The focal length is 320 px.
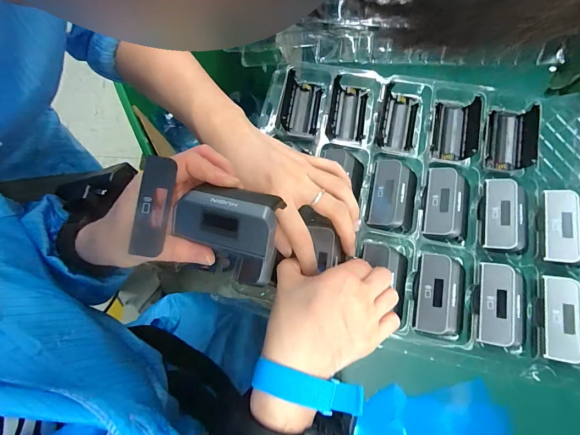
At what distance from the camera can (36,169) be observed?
0.465 metres

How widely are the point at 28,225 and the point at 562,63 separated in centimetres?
59.7

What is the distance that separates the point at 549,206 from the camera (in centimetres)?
33.0

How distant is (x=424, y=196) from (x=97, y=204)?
0.315 m

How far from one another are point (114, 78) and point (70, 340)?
277 millimetres

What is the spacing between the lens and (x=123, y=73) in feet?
1.126

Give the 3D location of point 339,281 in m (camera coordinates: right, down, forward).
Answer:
(0.038, 0.049, 0.246)

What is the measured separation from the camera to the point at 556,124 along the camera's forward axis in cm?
37.0

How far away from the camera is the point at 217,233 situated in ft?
0.713

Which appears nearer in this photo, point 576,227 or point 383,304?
point 383,304

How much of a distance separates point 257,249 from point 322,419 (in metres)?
0.138

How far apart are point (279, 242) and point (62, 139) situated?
0.450 metres

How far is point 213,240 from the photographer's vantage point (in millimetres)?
219

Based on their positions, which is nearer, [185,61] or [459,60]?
[185,61]

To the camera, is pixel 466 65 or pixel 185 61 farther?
pixel 466 65

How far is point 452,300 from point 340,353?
13.6 cm

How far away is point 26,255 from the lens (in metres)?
0.242

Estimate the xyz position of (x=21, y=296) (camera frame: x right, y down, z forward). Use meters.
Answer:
(-0.177, 0.052, 0.211)

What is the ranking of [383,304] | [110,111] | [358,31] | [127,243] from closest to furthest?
[127,243] < [383,304] < [358,31] < [110,111]

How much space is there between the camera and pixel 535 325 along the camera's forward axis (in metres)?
0.301

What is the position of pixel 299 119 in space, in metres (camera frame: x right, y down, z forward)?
(0.011, -0.117, 0.382)

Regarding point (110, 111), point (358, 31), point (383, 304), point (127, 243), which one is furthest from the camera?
point (110, 111)

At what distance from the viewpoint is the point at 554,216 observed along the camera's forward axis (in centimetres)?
32.5
